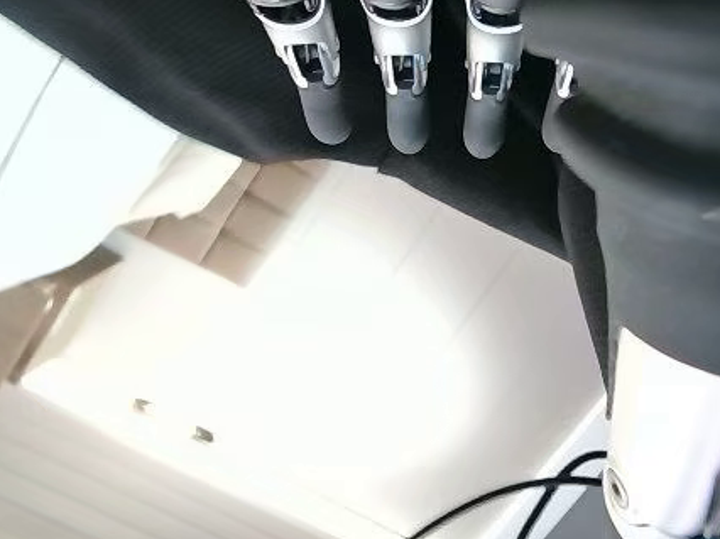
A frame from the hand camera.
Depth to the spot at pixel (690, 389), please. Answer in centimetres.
It's 7.6 centimetres away.

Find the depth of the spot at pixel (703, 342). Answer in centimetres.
That's 7.0 centimetres.

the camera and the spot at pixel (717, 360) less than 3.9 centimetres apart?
No

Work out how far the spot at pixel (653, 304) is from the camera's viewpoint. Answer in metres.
Depth: 0.072 metres.

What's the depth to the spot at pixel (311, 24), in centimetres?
The spot at pixel (311, 24) sits about 12.6 centimetres away.

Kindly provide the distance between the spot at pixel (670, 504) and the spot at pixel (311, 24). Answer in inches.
About 4.9 inches, straight-line.

